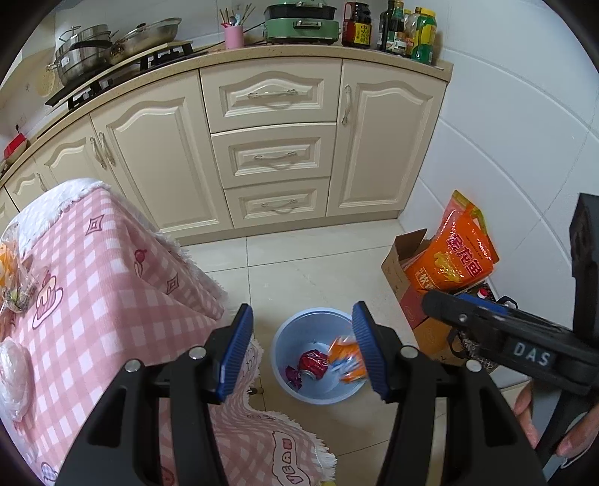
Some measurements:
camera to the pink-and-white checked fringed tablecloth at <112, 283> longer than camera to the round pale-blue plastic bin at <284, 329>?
Nope

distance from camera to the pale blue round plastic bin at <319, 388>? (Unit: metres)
About 0.626 metres

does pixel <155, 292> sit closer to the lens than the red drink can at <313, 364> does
Yep

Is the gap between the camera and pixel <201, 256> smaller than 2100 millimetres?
Yep

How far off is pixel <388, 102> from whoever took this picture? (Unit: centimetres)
About 61.1 centimetres

